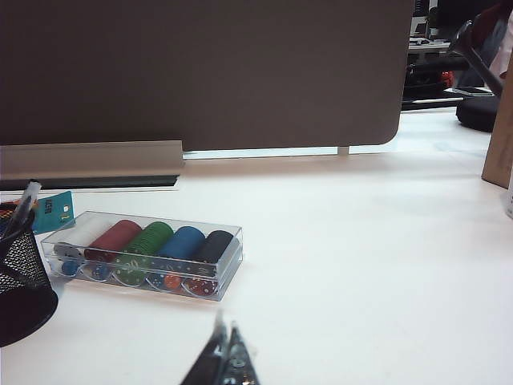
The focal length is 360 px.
Measured sideways from the fingers, the position of the pen container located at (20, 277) is 202 millimetres to the left.
Along where the gripper points, the separation between its tips and the pen container is 164 millimetres.
